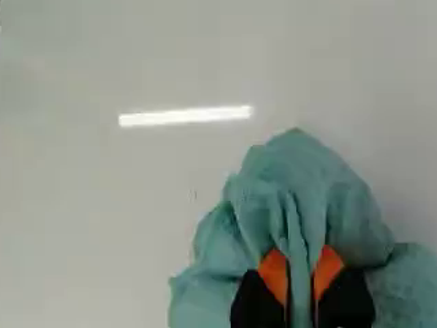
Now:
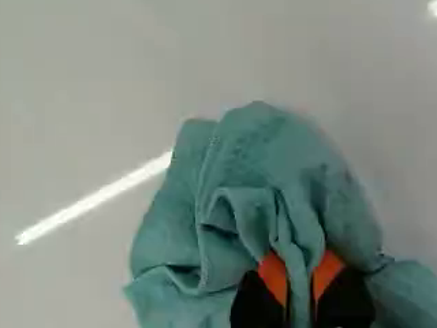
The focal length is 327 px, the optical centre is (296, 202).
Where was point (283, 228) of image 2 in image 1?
moved
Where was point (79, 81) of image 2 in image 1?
out of view
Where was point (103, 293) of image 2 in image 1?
[405, 126]
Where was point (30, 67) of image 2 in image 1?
out of view
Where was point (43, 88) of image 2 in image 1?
out of view
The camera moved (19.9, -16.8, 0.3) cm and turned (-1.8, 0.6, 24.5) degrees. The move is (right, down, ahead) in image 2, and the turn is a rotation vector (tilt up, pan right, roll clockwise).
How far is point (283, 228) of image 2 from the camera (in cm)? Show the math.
Same point in image 1: it moved, so can't triangulate
Depth: about 15.2 cm
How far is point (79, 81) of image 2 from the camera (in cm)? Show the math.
Same point in image 1: out of view, so can't triangulate
Depth: about 25.4 cm
